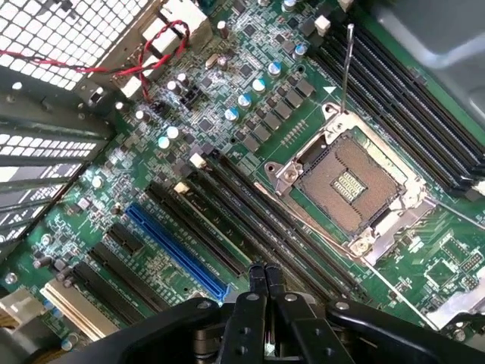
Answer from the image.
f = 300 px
What distance separates the CPU socket @ 350,186 from the camera?
A. 20.7 cm
B. 88.7 cm
C. 183.7 cm
D. 42.8 cm
Answer:
A
How far from the CPU socket @ 350,186 is the point at 378,42?
A. 1.0 cm
B. 4.6 cm
C. 2.2 cm
D. 9.7 cm
Answer:
D
Which is closer to where the photo was taken from, the point at 333,321 or the point at 401,146?
A. the point at 401,146
B. the point at 333,321
Answer:
B
What's the spatial distance between the point at 27,29 and the point at 246,109?
A. 12.5 cm
B. 22.6 cm
C. 6.9 cm
Answer:
A
Between the point at 325,228 and the point at 343,263, what's the distance?
A. 2.9 cm
B. 6.0 cm
C. 12.4 cm
D. 25.5 cm
Answer:
A
